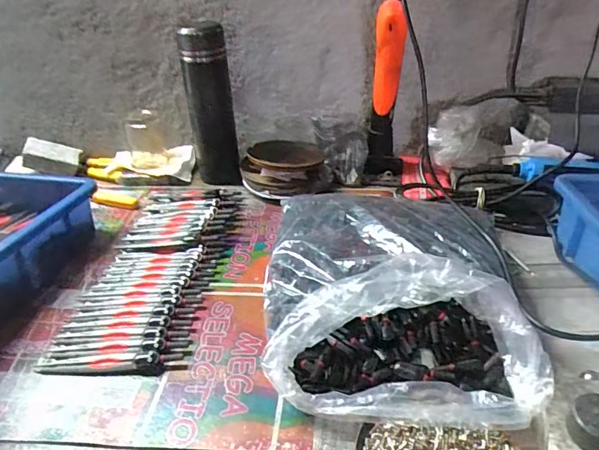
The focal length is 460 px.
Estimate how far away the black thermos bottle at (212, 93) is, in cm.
66.4
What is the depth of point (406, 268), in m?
0.406
